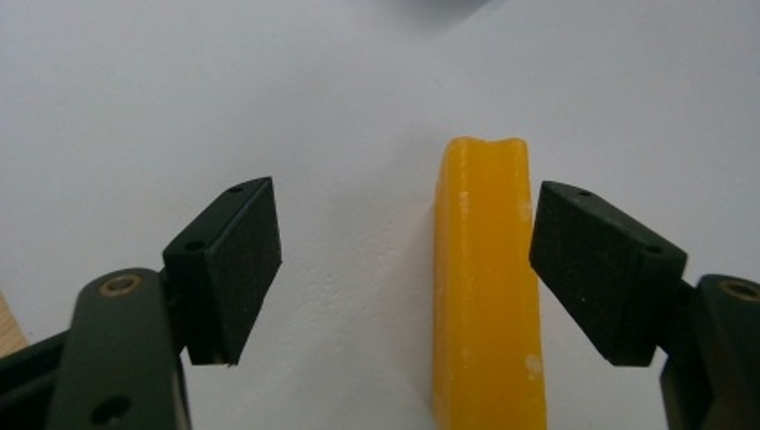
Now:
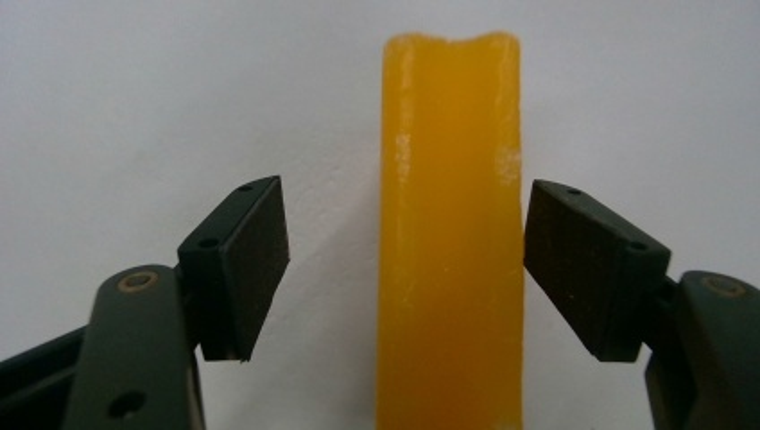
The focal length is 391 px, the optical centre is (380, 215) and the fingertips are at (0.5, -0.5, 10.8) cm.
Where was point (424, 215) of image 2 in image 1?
[477, 240]
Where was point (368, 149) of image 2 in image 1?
[414, 210]
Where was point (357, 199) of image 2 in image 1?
[406, 245]
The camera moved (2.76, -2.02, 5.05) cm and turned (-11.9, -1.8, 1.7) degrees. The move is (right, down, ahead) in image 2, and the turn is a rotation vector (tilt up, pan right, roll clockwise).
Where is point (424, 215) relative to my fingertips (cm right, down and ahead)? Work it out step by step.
In image 1: (477, 240)
Lens distortion: small
With the camera's turn undone = (477, 240) rotated by (11.9, 1.8, -1.7) degrees = (491, 155)
Shift in x = 491 - 424 = 67 px
Pixels from centre = 491 - 380 = 111 px
Depth = (focal length × move right - pixels from centre × move ahead) / shift = (391 × 2.76 - 111 × 5.05) / 67 = (1079.16 - 560.55) / 67 = 518.61 / 67 = 7.7 cm
Right of the camera = (x - centre x) × depth / focal length = (424 - 380) × 7.7 / 391 = 0.9 cm
Down from the camera = (y - centre y) × depth / focal length = (215 - 215) × 7.7 / 391 = 0.0 cm
Offset = (right, down, depth) - fingertips = (0.9, 0.0, 7.7) - (0.5, -0.5, 10.8) = (0.4, 0.5, -3.1) cm
Between the fingers? maybe
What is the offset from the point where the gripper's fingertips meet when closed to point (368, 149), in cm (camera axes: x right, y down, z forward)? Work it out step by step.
In image 1: (414, 210)
Lens distortion: small
With the camera's turn undone = (414, 210) rotated by (11.9, 1.8, -1.7) degrees = (426, 126)
Shift in x = 426 - 368 = 58 px
Pixels from centre = 426 - 380 = 46 px
Depth = (focal length × move right - pixels from centre × move ahead) / shift = (391 × 2.76 - 46 × 5.05) / 58 = (1079.16 - 232.3) / 58 = 846.86 / 58 = 14.6 cm
Right of the camera = (x - centre x) × depth / focal length = (368 - 380) × 14.6 / 391 = -0.4 cm
Down from the camera = (y - centre y) × depth / focal length = (149 - 215) × 14.6 / 391 = -2.5 cm
Offset = (right, down, depth) - fingertips = (-0.4, -2.5, 14.6) - (0.5, -0.5, 10.8) = (-0.9, -2.0, 3.8) cm
Between the fingers? no
